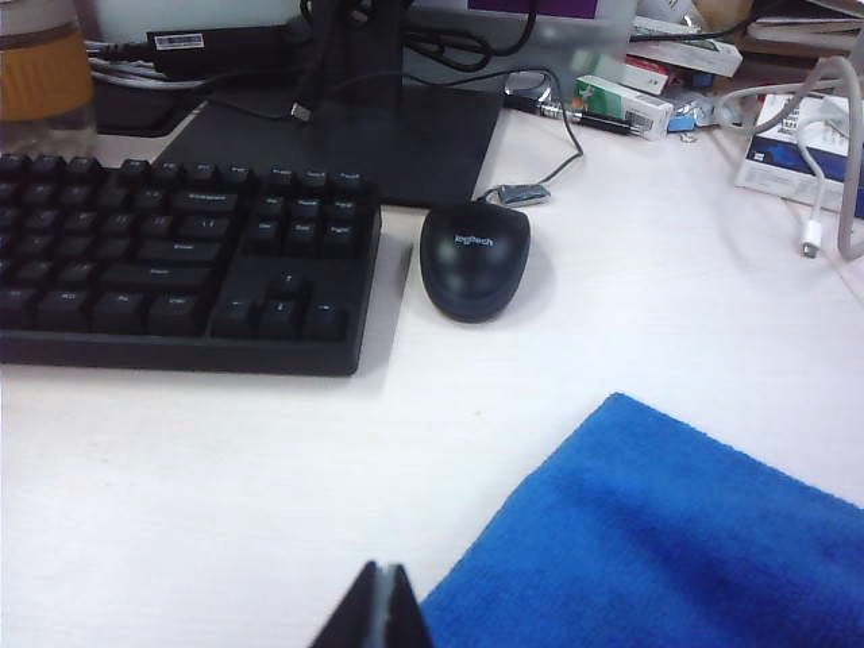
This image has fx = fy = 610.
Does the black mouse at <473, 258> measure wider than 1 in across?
Yes.
